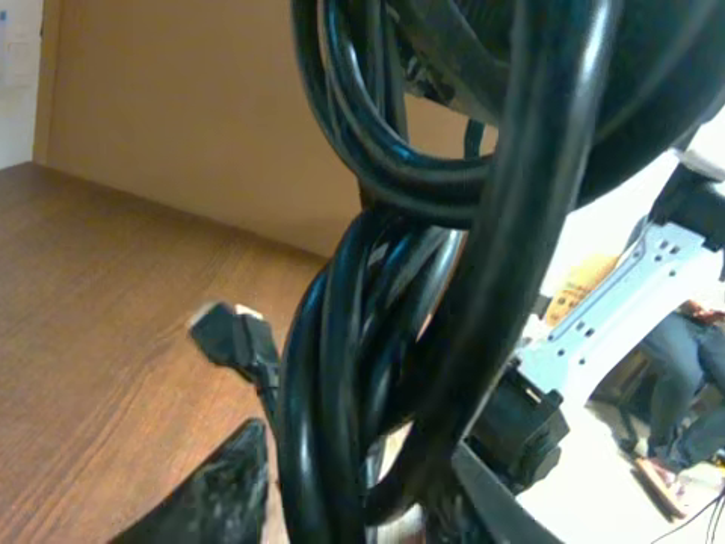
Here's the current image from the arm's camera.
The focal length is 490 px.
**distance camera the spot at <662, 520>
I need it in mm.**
Somewhere near 2034 mm.

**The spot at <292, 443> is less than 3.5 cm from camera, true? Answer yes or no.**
No

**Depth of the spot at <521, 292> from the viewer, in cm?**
Estimated at 6.6 cm.

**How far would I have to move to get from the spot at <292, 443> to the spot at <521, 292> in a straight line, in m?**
It's about 0.046 m.

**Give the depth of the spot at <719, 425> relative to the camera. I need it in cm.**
It's roughly 219.0 cm from the lens.

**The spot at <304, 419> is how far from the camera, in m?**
It's about 0.084 m away.

